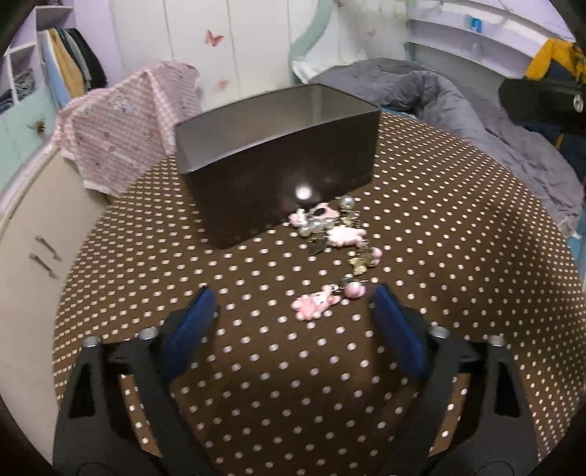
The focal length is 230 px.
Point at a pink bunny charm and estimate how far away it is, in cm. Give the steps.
Location: (310, 306)
Edges: (296, 314), (333, 295)
Size in the image = sqrt((333 - 296)^2 + (314 - 295)^2) = 42 px
Actual size ≈ 2.3 cm
Depth = focal length * actual size / size in the image = 230 * 2.3 / 42 = 12.6 cm
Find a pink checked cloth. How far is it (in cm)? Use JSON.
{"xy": [117, 131], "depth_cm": 60.8}
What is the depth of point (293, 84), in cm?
139.0
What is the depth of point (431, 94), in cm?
73.3
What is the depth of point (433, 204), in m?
0.16
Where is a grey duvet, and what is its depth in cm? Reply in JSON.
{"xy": [442, 103], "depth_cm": 64.3}
